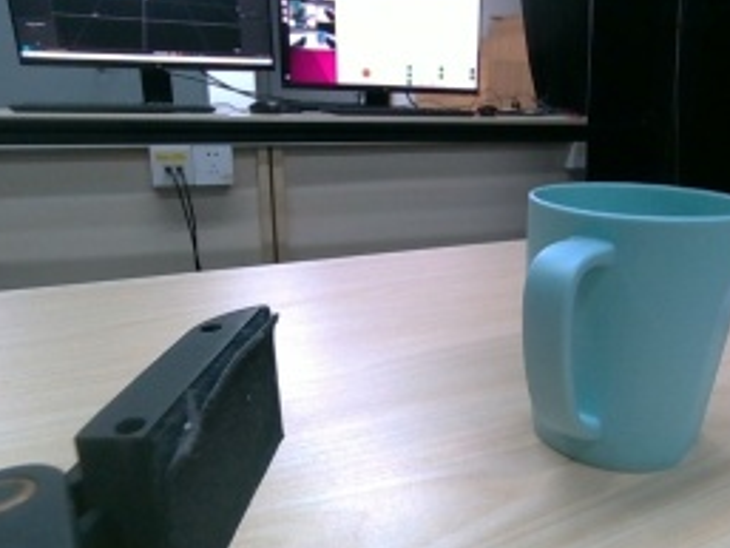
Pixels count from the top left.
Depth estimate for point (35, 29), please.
5.2 feet

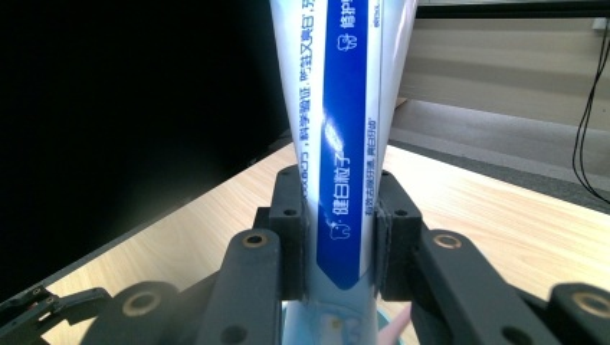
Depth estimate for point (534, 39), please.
3.5 feet

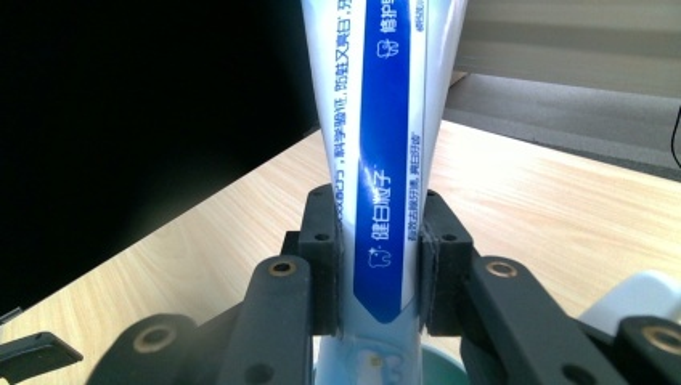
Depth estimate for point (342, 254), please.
0.3 feet

